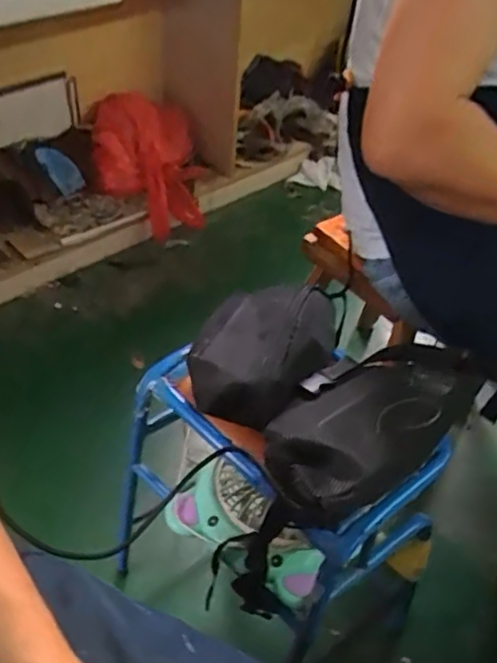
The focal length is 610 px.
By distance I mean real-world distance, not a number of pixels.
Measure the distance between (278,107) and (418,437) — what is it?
1994 millimetres

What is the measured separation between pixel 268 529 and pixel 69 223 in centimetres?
139.1

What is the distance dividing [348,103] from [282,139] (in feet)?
5.096

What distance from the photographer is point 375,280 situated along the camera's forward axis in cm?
100.9

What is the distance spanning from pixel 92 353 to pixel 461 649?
3.595 feet

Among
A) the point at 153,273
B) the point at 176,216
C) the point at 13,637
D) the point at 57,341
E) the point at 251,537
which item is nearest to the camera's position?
the point at 13,637

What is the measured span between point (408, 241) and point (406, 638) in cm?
78.7

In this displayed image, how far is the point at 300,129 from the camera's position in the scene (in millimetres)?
2446

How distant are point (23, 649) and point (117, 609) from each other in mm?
139

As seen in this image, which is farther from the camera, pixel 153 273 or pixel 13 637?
pixel 153 273

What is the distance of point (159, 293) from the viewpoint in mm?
1764

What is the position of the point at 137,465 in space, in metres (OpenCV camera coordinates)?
(-0.158, 0.194, 0.831)

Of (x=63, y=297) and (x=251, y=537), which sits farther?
(x=63, y=297)

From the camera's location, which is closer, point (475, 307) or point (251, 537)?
point (251, 537)

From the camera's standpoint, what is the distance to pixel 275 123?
245.1 cm

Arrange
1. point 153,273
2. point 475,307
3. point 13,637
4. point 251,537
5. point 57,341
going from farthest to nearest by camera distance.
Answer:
point 153,273
point 57,341
point 475,307
point 251,537
point 13,637

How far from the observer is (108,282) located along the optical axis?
5.967 ft

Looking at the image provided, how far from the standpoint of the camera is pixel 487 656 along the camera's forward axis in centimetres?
109.1

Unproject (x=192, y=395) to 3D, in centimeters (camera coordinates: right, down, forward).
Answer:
(-6.6, 8.3, 71.4)

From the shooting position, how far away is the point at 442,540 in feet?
3.831

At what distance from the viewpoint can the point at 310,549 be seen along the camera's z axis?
68.2 centimetres

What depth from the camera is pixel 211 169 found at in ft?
7.628

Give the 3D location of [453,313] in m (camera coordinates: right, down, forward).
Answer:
(0.284, -0.011, 0.890)
